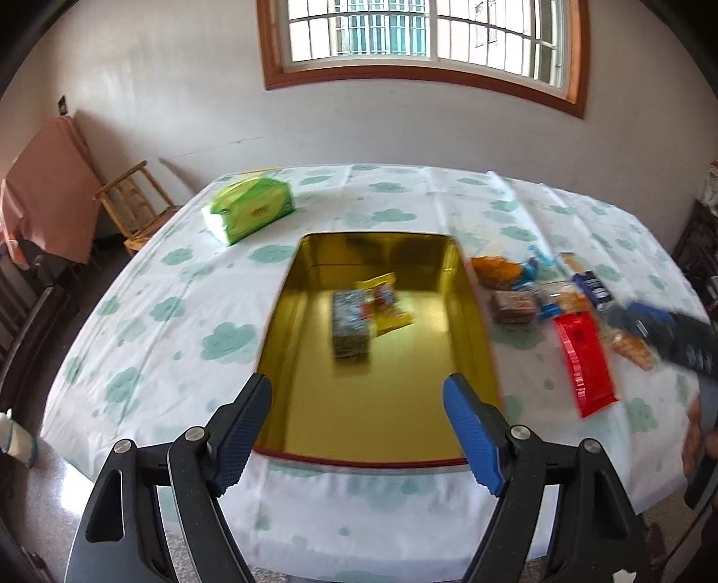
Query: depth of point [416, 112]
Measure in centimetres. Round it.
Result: 99 cm
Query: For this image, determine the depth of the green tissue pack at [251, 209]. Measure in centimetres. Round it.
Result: 39 cm
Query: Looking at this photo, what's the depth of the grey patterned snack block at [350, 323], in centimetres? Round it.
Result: 24 cm
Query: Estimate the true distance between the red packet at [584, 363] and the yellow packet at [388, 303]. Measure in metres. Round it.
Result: 0.22 m
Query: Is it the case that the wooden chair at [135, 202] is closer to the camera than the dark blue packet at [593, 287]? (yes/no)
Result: no
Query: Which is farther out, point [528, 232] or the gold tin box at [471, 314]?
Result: point [528, 232]
